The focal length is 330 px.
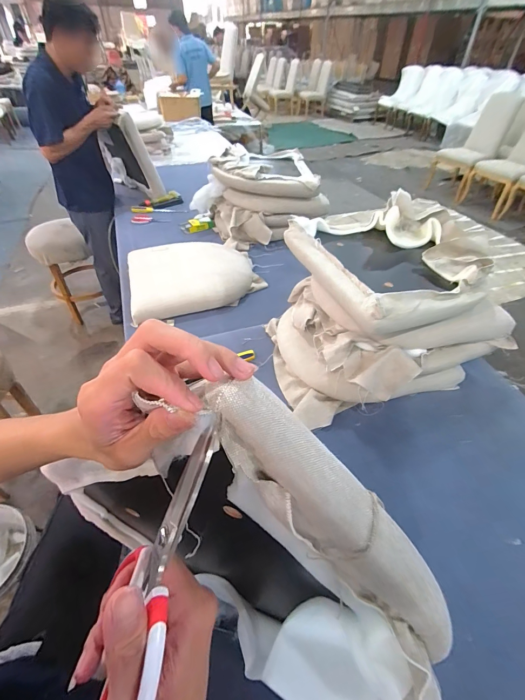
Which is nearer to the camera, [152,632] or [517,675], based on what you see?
[152,632]

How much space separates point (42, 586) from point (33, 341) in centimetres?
210.6

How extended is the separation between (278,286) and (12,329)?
1.99 metres

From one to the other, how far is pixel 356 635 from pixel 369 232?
968 mm

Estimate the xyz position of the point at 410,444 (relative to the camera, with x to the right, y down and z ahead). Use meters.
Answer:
(0.366, 0.234, 0.810)

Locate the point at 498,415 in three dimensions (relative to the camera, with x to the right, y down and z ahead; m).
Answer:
(0.634, 0.175, 0.882)

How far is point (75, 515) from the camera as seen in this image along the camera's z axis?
56.4cm

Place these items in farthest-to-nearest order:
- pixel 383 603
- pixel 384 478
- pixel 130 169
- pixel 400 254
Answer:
1. pixel 130 169
2. pixel 400 254
3. pixel 384 478
4. pixel 383 603

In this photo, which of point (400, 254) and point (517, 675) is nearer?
point (517, 675)

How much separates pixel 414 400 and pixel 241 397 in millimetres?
820

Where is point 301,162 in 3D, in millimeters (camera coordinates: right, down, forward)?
(200, -955, 1676)

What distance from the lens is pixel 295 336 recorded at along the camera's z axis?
0.96 metres

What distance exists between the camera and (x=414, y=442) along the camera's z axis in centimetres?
81.4

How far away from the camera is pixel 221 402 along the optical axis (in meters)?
0.20

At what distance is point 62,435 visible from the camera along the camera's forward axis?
25.8 cm

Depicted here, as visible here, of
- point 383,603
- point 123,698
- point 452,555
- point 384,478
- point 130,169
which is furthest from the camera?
point 130,169

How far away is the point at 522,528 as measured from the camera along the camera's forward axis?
682 mm

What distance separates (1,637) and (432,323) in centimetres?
94.7

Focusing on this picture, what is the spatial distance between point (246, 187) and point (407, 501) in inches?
51.37

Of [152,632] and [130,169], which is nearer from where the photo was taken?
[152,632]

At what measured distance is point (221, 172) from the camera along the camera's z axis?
1.41 m

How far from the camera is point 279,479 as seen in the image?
230 mm

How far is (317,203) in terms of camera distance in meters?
1.51
